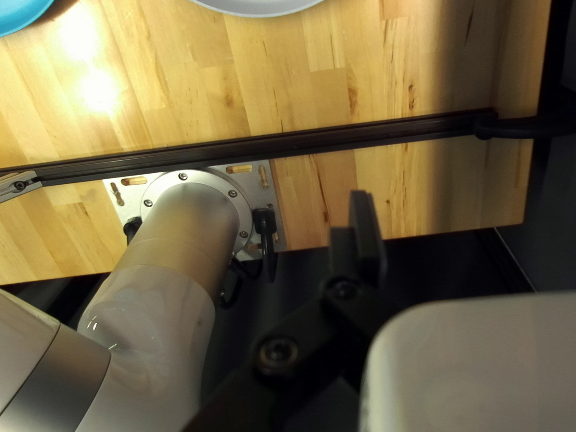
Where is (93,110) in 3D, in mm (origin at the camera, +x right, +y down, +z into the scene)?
(-198, -108, 449)

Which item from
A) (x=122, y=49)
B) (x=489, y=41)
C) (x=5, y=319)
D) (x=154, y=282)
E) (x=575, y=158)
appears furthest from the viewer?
(x=575, y=158)

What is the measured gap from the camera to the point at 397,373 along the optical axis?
0.219 ft

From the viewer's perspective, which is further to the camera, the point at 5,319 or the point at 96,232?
the point at 96,232

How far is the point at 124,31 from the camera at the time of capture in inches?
15.96

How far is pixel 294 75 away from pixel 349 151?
9.7 centimetres

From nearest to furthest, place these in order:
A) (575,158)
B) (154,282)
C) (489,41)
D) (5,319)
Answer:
(5,319) < (154,282) < (489,41) < (575,158)

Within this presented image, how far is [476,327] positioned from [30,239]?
23.03 inches

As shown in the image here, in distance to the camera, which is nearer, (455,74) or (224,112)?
(455,74)

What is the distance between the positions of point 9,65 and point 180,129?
0.549 feet

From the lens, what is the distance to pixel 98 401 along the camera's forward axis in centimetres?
24.5

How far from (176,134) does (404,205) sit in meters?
0.264

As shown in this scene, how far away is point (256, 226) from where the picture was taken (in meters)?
0.502

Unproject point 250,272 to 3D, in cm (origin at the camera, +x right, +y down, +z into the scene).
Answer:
(-4.6, 7.0, 53.1)

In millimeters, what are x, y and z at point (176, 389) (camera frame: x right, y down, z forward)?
(-71, 111, 278)

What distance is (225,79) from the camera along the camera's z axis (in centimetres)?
42.3

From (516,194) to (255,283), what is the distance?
34.4 centimetres

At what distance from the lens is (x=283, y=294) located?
0.567m

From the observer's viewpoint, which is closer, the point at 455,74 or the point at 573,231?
the point at 455,74

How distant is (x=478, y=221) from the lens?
494mm

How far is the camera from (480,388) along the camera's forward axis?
6.2cm

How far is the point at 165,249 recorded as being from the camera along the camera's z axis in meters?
0.364

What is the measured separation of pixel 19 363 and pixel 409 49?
1.256 ft
